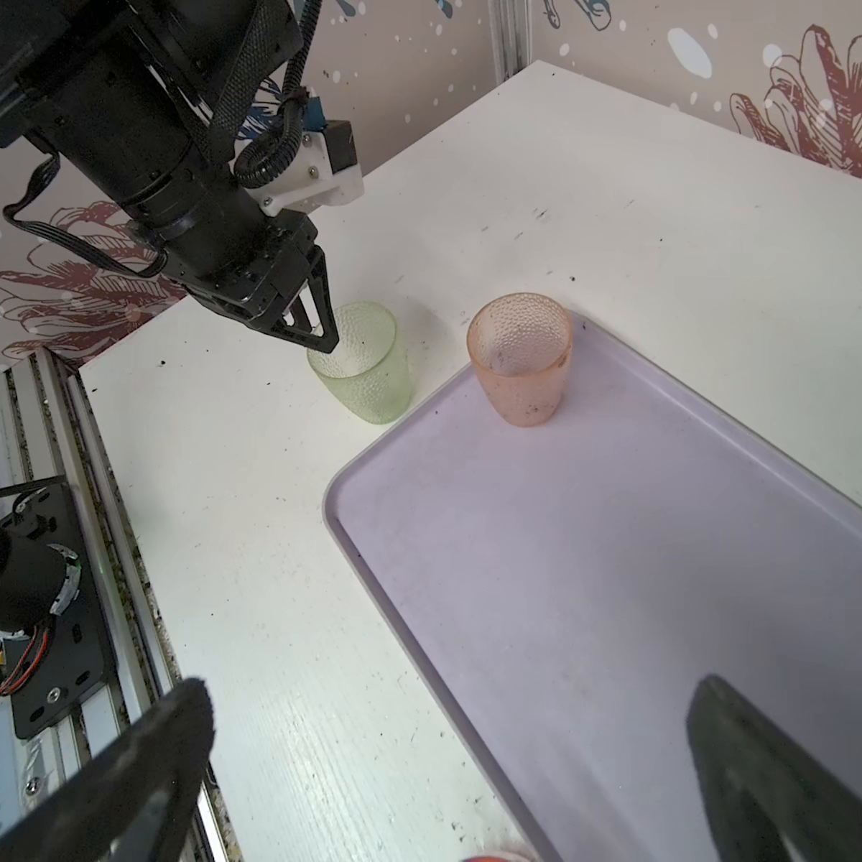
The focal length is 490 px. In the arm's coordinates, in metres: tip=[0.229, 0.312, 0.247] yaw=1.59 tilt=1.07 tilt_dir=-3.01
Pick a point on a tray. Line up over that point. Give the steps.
Tray: pixel (595, 558)
Spot straight below the gripper: (529, 747)
Gap right in the picture ≈ 0.054 m
Gap up in the picture ≈ 0.101 m
Picture right, in the arm's axes = (cos(yaw), sin(yaw)) = (cos(1.59), sin(1.59)) = (-0.019, 1.000)
Picture up, in the arm's axes = (-sin(yaw), cos(yaw)) = (-1.000, -0.019)
Move = gap right · picture right + gap up · picture up = 0.054 · (-0.019, 1.000) + 0.101 · (-1.000, -0.019) = (-0.102, 0.052) m
New position = tip + move = (0.229, 0.312) + (-0.102, 0.052) = (0.127, 0.364) m
Length of the move = √((-0.102)² + 0.052²) = 0.114 m
Lined up before the move (within 0.02 m)? 0.114 ≥ 0.02, so no
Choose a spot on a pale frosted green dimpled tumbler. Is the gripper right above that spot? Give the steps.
Pale frosted green dimpled tumbler: pixel (375, 396)
Spot straight below the gripper: (529, 747)
Gap right in the picture ≈ -0.096 m
Gap up in the picture ≈ 0.217 m
Picture right, in the arm's axes = (cos(yaw), sin(yaw)) = (cos(1.59), sin(1.59)) = (-0.019, 1.000)
Picture up, in the arm's axes = (-sin(yaw), cos(yaw)) = (-1.000, -0.019)
Move = gap right · picture right + gap up · picture up = -0.096 · (-0.019, 1.000) + 0.217 · (-1.000, -0.019) = (-0.215, -0.100) m
New position = tip + move = (0.229, 0.312) + (-0.215, -0.100) = (0.014, 0.212) m
Length of the move = √((-0.215)² + (-0.100)²) = 0.237 m
Lined up (within 0.02 m)? 0.237 ≥ 0.02, so no
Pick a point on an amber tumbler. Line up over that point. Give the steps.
Amber tumbler: pixel (523, 325)
Spot straight below the gripper: (529, 747)
Gap right in the picture ≈ 0.024 m
Gap up in the picture ≈ 0.256 m
Picture right, in the arm's axes = (cos(yaw), sin(yaw)) = (cos(1.59), sin(1.59)) = (-0.019, 1.000)
Picture up, in the arm's axes = (-sin(yaw), cos(yaw)) = (-1.000, -0.019)
Move = gap right · picture right + gap up · picture up = 0.024 · (-0.019, 1.000) + 0.256 · (-1.000, -0.019) = (-0.256, 0.019) m
New position = tip + move = (0.229, 0.312) + (-0.256, 0.019) = (-0.027, 0.331) m
Length of the move = √((-0.256)² + 0.019²) = 0.257 m
Lined up before the move (within 0.02 m)? 0.257 ≥ 0.02, so no
